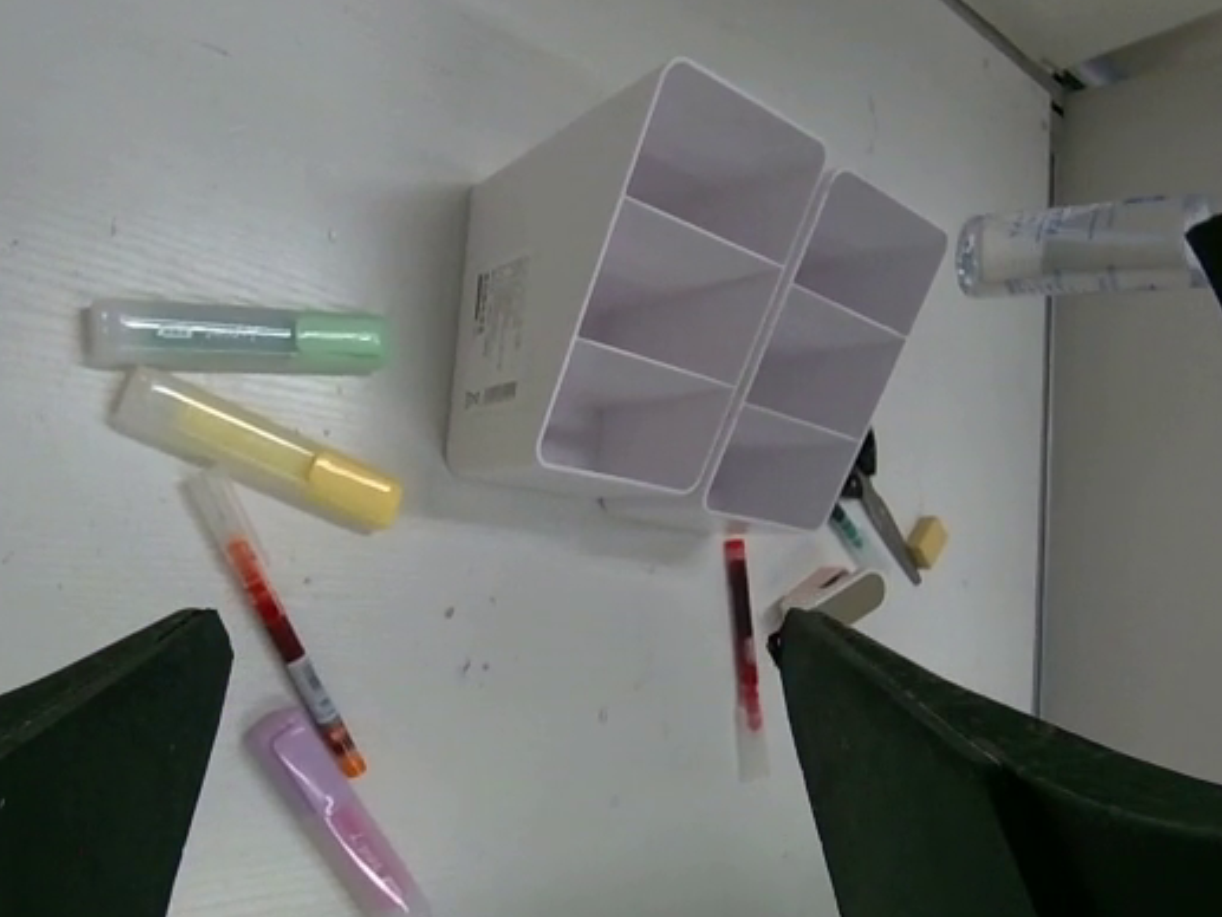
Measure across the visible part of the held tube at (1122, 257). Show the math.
Actual span ≈ 3.2 cm
Opposite edges: (1119, 203), (1124, 292)
Apparent span = √((1124 - 1119)² + (292 - 203)²) = 89 px
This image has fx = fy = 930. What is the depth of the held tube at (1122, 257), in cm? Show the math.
Depth = focal length · actual span / apparent span = 930 · 3.2 / 89 = 33.4 cm
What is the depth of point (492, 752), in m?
0.437
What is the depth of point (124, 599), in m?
0.340
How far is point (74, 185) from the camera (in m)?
0.332
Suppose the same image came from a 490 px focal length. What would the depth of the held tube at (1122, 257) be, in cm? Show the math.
Depth = focal length · actual span / apparent span = 490 · 3.2 / 89 = 17.6 cm
